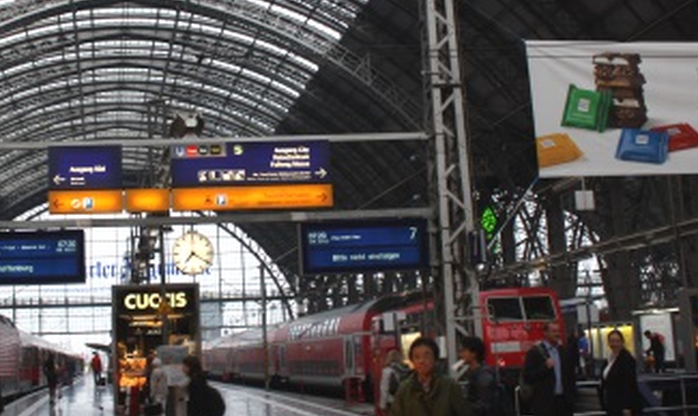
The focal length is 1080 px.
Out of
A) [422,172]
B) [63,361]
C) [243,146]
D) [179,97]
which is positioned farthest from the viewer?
[63,361]

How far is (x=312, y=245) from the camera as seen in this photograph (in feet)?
58.6

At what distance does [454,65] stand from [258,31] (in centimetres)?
2820

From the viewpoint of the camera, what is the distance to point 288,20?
40011mm

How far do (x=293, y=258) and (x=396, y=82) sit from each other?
1385 inches

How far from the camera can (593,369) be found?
106 feet

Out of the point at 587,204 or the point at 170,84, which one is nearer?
the point at 587,204

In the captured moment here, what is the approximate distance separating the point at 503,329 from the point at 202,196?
11383 mm

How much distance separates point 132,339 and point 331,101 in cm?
2342

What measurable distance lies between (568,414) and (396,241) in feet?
18.7

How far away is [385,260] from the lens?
17608 millimetres

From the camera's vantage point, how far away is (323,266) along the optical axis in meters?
17.8

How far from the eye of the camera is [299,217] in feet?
55.8

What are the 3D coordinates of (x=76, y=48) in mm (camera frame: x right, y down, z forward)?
(-12936, -7616, 50115)

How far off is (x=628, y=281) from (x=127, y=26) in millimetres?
24582

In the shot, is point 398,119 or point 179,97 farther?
point 179,97

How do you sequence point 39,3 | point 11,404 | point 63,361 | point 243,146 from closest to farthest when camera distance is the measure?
1. point 243,146
2. point 39,3
3. point 11,404
4. point 63,361

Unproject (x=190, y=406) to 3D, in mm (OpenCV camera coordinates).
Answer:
(-1898, 2375, 12827)

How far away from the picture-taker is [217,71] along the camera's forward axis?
52.8 metres

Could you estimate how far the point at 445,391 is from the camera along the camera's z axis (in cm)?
793

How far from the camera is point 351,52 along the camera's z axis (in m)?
41.5

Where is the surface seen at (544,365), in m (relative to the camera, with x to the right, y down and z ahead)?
(2.14, 1.75, 12.41)

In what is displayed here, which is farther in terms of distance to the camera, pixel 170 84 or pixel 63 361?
pixel 63 361
